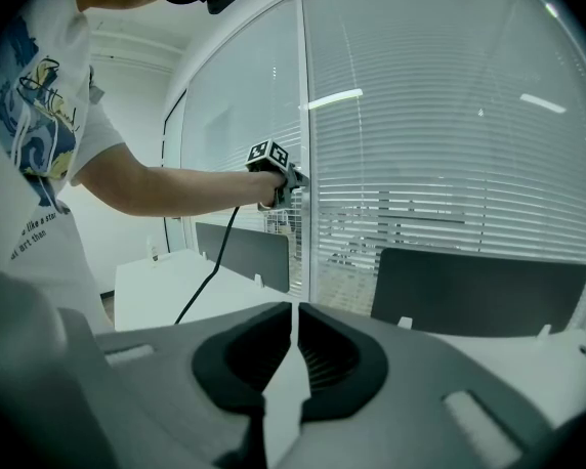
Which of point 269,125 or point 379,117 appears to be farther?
point 269,125

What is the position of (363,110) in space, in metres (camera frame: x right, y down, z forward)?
(0.208, -0.365, 0.353)

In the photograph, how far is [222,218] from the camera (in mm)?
787

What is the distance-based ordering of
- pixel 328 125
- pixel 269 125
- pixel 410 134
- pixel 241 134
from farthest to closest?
1. pixel 241 134
2. pixel 269 125
3. pixel 328 125
4. pixel 410 134

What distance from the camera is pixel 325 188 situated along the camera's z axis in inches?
18.50

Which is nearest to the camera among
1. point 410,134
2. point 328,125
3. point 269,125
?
point 410,134

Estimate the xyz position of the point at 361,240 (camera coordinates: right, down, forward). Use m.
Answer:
(0.200, 0.018, 0.432)

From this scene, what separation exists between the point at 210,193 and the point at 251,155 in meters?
0.153

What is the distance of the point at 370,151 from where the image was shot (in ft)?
1.231

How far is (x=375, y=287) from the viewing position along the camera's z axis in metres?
0.421

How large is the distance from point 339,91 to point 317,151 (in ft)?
0.715

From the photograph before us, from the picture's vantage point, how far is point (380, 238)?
400 mm

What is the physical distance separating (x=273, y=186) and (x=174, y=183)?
195 mm

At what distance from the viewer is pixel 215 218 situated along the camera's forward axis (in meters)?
0.830

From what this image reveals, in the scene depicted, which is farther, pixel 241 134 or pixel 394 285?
pixel 241 134

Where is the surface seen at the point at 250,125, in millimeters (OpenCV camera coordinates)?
(-191, -485, 585)

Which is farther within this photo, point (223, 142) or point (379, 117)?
point (223, 142)

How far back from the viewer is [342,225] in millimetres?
457

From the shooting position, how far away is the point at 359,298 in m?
0.456

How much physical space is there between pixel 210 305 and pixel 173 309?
0.140 meters

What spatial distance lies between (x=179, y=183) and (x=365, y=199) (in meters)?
0.436

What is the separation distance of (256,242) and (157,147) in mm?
2138

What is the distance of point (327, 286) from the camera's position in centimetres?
51.6
